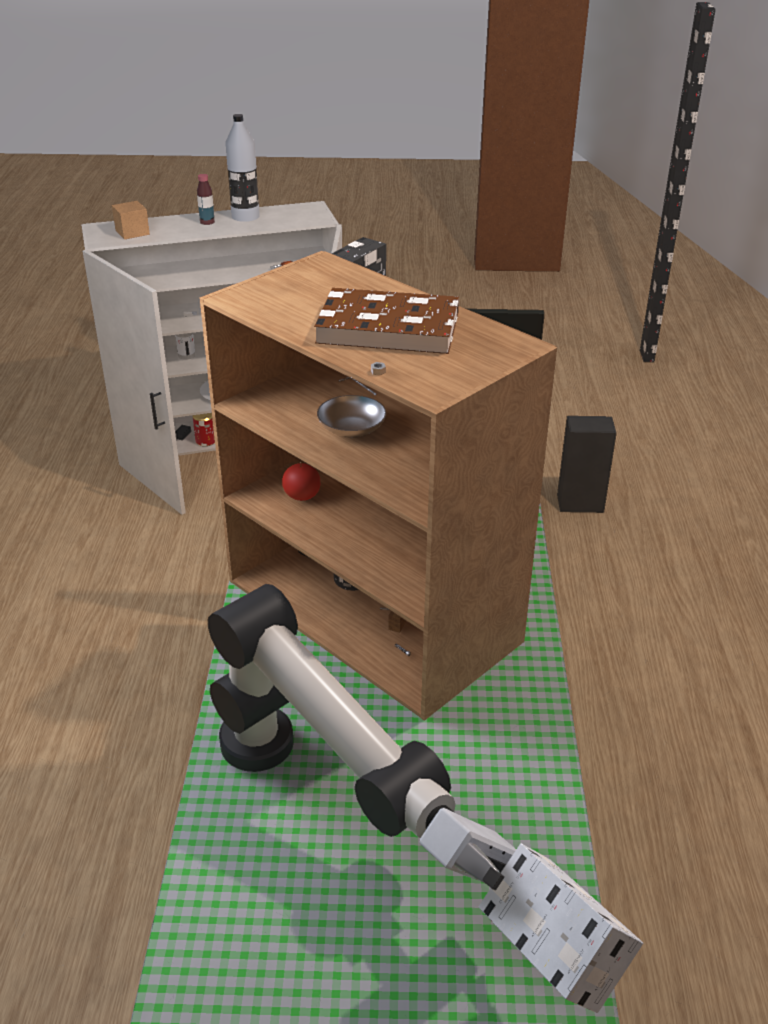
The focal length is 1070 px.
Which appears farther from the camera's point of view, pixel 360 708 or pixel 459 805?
pixel 459 805

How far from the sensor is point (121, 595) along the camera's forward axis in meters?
3.07

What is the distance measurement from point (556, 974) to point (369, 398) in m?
0.95

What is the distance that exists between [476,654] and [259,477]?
0.53 meters

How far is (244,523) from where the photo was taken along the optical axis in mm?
2020

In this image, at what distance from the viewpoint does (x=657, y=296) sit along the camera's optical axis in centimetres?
403.0

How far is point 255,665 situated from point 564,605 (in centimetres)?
162.2

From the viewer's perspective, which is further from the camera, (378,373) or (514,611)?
(514,611)

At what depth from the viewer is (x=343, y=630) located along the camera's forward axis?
6.405ft

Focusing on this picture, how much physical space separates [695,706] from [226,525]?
1.40 meters

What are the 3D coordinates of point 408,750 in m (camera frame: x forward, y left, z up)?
(1.471, -0.034, -0.328)

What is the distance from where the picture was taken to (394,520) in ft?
6.22

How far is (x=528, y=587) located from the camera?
1860mm

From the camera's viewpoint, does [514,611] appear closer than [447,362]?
No

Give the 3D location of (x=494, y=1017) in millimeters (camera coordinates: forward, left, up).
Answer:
(1379, -142, -651)

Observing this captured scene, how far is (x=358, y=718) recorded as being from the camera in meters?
1.48

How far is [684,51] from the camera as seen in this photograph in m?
5.00
